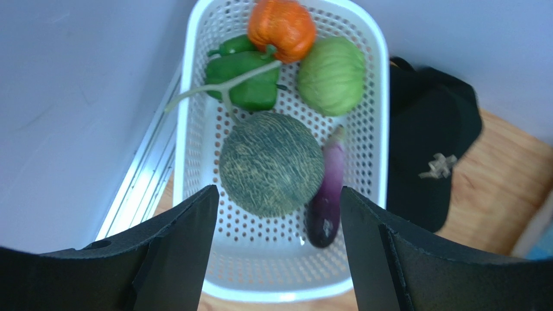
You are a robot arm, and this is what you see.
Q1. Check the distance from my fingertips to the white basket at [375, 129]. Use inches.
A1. 9.7 in

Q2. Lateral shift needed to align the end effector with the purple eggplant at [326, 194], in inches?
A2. 2.4 in to the right

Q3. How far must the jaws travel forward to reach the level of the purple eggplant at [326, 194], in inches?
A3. 4.8 in

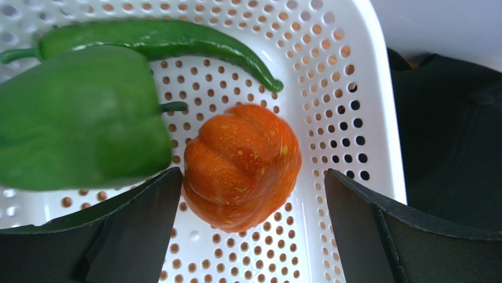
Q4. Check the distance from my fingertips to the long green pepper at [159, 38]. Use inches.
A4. 4.1 in

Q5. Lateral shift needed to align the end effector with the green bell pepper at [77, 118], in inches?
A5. 3.2 in to the left

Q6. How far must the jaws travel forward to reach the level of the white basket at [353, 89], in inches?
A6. 2.0 in

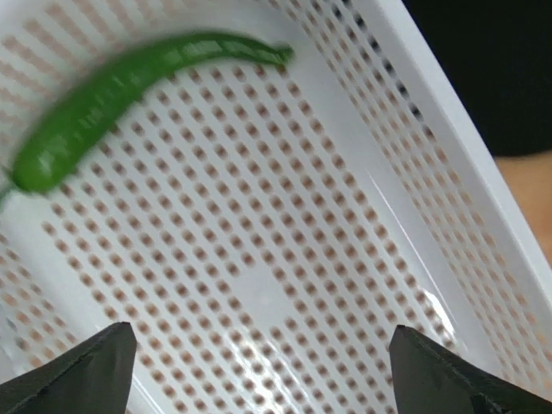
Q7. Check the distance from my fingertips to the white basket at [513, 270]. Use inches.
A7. 5.8 in

